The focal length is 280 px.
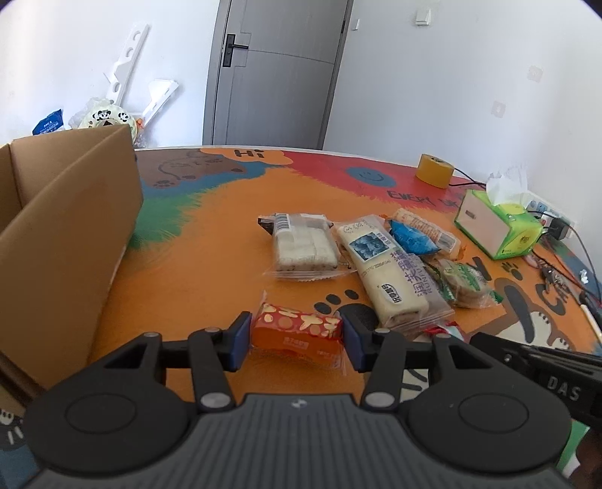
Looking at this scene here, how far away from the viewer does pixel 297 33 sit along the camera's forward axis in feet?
4.607

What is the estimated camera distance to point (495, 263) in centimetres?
30.6

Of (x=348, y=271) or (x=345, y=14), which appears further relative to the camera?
(x=345, y=14)

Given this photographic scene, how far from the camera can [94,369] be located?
60 mm

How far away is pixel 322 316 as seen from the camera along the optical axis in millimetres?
142

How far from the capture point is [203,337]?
0.096m

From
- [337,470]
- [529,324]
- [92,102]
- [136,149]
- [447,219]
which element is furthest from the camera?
[92,102]

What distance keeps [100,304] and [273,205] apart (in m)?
0.221

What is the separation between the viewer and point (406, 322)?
178mm

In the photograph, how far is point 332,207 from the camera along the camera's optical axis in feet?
1.118

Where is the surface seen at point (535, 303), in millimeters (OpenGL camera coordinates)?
(293, -63, -250)

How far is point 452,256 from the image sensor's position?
265 mm

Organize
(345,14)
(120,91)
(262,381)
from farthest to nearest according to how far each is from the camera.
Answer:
(345,14)
(120,91)
(262,381)

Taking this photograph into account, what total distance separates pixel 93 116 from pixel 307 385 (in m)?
1.628

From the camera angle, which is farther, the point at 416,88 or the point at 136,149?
the point at 416,88

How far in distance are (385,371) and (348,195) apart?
0.333 m

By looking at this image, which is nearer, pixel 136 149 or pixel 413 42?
pixel 136 149

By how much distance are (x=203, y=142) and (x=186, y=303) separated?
5.825ft

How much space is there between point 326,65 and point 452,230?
5.734ft

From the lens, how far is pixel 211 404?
5.8 cm

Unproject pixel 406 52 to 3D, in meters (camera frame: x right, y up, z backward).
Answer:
(0.508, 0.947, -1.004)

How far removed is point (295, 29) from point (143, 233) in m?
1.828

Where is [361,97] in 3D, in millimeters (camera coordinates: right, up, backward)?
(361, 903, -1423)
